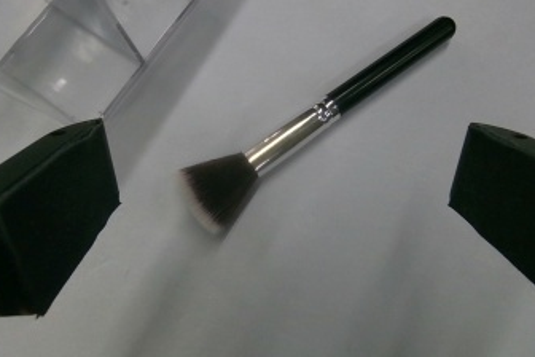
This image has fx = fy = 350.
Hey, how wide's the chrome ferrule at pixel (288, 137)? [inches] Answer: 0.4 inches.
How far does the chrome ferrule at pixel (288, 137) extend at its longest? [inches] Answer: 1.8 inches.
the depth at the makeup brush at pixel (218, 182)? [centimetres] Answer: 14.0 centimetres.
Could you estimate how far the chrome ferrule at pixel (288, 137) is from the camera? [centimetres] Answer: 15.2 centimetres.
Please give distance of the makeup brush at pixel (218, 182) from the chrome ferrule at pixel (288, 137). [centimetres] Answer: 3.7 centimetres.
